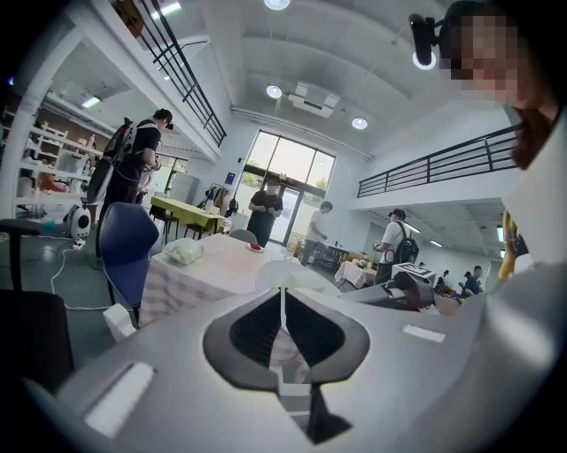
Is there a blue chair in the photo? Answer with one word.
Yes
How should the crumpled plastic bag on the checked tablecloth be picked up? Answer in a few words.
Pinch it gently from above.
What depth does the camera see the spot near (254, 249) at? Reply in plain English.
It's 0.91 m away.
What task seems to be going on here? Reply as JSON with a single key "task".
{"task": "people working with equipment at tables in a large indoor hall, seen from a gripper camera"}
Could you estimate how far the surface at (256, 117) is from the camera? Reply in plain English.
4.15 m, roughly.
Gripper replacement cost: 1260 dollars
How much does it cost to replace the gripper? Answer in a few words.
1260 dollars
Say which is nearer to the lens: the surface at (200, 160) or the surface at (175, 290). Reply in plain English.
The surface at (175, 290).
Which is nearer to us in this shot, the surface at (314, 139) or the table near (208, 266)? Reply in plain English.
The table near (208, 266) is nearer the lens.
